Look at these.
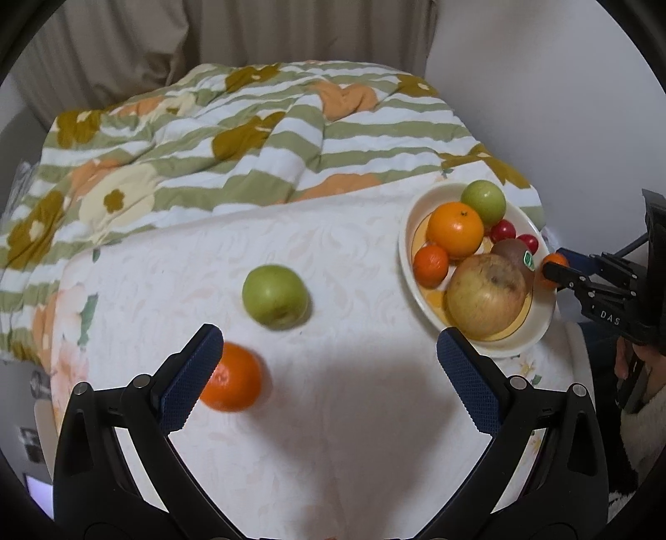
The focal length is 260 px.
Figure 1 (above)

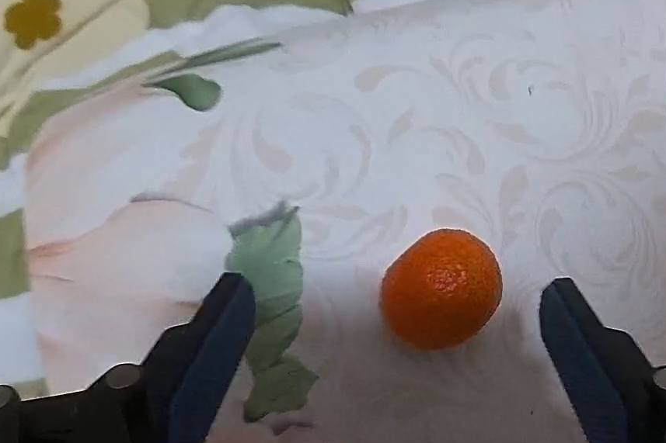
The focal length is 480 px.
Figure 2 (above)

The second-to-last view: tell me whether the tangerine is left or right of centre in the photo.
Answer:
Left
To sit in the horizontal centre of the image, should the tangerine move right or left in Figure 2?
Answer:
Left
